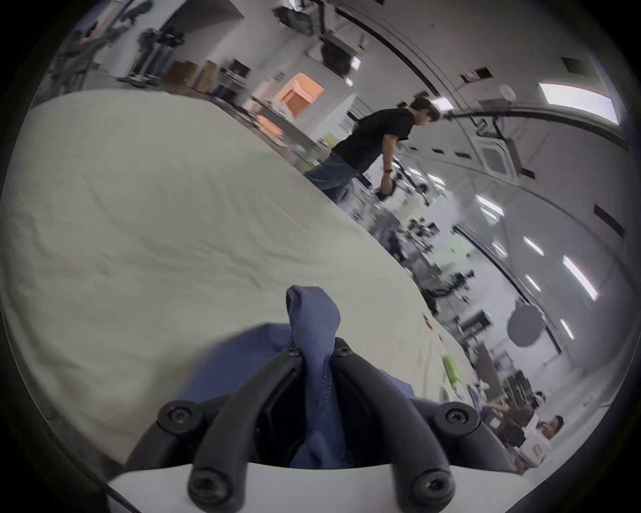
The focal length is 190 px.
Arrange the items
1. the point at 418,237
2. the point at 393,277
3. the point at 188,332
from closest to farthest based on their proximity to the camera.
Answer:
the point at 188,332
the point at 393,277
the point at 418,237

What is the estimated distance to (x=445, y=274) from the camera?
185.98 inches

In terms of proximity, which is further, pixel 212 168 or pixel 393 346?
pixel 393 346

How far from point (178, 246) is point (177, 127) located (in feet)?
1.472

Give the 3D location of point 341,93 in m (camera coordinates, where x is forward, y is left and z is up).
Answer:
(4.927, -0.692, 5.629)

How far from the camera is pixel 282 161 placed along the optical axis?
2.852ft

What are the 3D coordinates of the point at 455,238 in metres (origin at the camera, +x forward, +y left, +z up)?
(5.194, -4.394, 0.596)

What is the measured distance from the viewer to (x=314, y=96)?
5174mm

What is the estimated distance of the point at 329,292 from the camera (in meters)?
0.406

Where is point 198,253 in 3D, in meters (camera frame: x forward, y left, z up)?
(0.223, 0.168, 0.005)

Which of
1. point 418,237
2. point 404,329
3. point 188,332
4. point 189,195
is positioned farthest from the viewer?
point 418,237

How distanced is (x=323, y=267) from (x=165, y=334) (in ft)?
1.194

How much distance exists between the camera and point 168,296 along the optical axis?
0.522 ft

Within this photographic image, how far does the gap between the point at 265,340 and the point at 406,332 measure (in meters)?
0.545

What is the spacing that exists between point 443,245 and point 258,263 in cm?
662.0

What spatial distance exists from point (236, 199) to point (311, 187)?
62.3 cm

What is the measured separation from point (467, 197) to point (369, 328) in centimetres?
844.6

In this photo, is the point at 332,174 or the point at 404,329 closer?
the point at 404,329

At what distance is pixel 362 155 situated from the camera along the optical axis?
1.262 m

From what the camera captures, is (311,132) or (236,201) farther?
(311,132)

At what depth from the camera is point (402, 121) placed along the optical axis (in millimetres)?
1073

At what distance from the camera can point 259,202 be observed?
0.438 metres

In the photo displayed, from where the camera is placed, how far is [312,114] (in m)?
5.354
